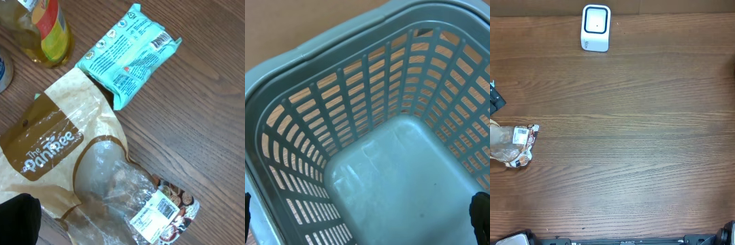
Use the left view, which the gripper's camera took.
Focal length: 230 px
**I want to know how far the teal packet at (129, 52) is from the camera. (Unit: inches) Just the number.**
10.8

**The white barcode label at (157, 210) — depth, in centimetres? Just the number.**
25.4

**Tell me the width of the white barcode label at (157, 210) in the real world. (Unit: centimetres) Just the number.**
4.9

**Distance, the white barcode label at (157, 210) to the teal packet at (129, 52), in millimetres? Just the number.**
187

